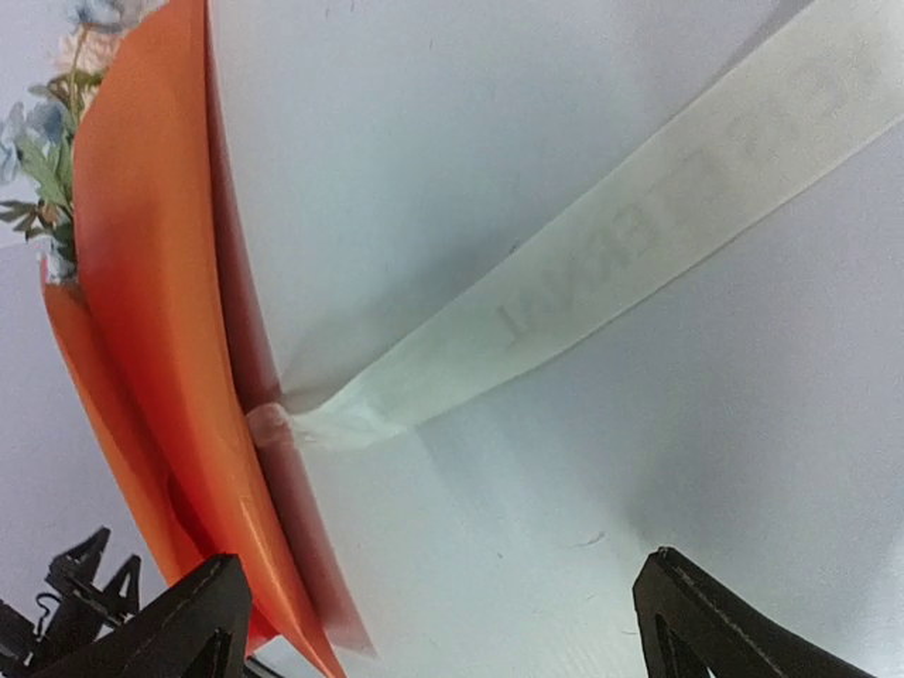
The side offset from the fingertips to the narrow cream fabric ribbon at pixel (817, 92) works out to 6.1 centimetres right.
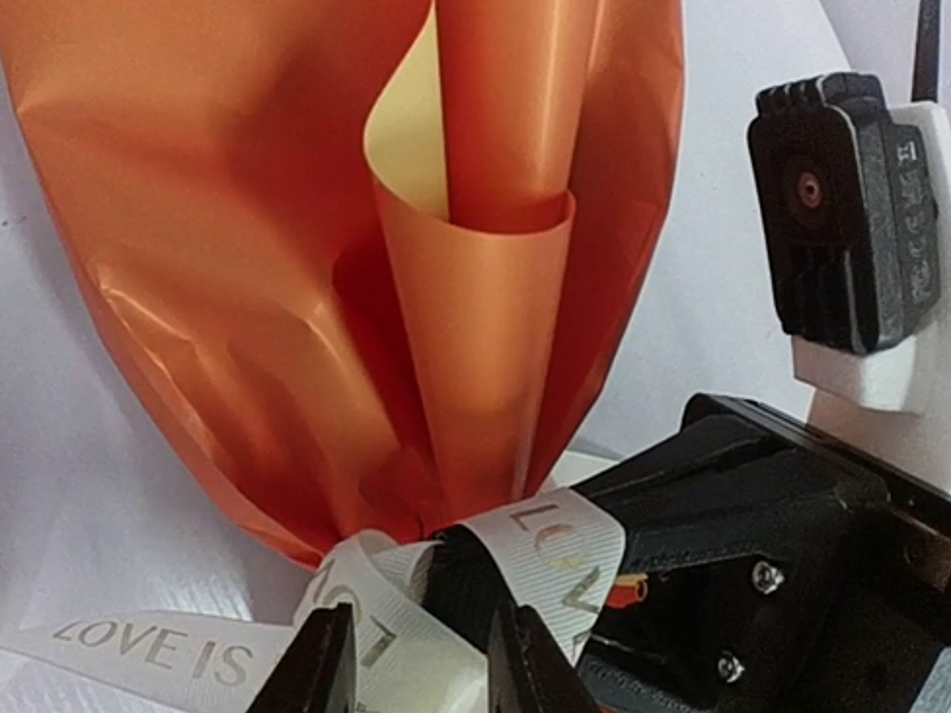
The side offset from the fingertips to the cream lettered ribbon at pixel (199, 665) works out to 4.7 centimetres left.
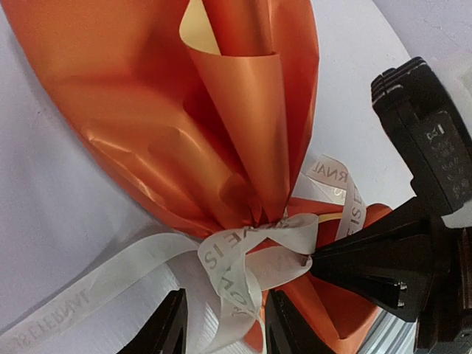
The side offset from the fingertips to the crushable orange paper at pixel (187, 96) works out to 2.0 centimetres left.
